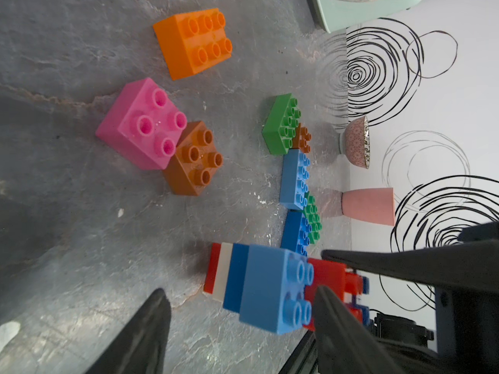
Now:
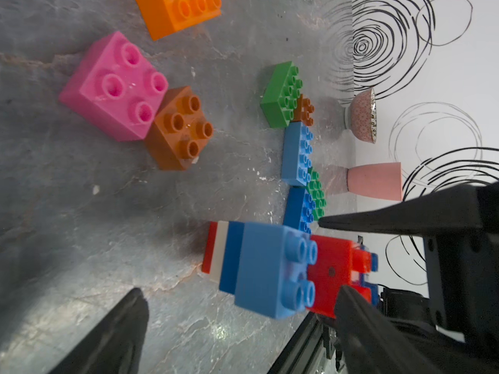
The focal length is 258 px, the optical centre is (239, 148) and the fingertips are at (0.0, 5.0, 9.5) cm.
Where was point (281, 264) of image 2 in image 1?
[283, 283]
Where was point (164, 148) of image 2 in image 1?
[181, 176]
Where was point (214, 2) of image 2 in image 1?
[226, 48]
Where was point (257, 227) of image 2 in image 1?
[260, 249]
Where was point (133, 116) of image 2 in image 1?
[158, 150]
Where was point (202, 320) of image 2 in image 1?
[205, 338]
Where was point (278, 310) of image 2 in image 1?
[279, 326]
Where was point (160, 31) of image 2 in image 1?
[180, 73]
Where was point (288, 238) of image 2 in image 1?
[289, 260]
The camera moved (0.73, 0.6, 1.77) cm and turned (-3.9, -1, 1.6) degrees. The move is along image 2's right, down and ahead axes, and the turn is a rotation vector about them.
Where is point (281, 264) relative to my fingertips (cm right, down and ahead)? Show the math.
In image 1: (283, 283)
Lens distortion: small
Corrected for the turn = (283, 283) rotated by (3.9, 1, -1.6) degrees = (290, 260)
Shift in x = 290 - 281 = 9 px, too small to triangulate
Estimated depth: about 10.3 cm
Right of the camera: about 1.7 cm
Down from the camera: about 4.3 cm
Offset = (right, down, depth) - fingertips = (1.7, 4.3, 10.3) - (0.0, 5.0, 9.5) = (1.7, -0.7, 0.8) cm
Between the fingers? maybe
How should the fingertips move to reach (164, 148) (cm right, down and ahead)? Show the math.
In image 1: (181, 176)
Lens distortion: small
Corrected for the turn = (181, 176) rotated by (3.9, 1, -1.6) degrees = (187, 160)
Shift in x = 187 - 164 = 23 px
Pixels from centre = 187 - 239 = -52 px
Depth = (focal length * move right - pixels from centre * move ahead) / shift = (258 * 0.73 - (-52) * 1.77) / 23 = (188.34 - (-92.04)) / 23 = 280.38 / 23 = 12.2 cm
Right of the camera = (x - centre x) * depth / focal length = (164 - 239) * 12.2 / 258 = -3.5 cm
Down from the camera = (y - centre y) * depth / focal length = (148 - 148) * 12.2 / 258 = 0.0 cm
Offset = (right, down, depth) - fingertips = (-3.5, 0.0, 12.2) - (0.0, 5.0, 9.5) = (-3.5, -5.0, 2.7) cm
Between the fingers? no
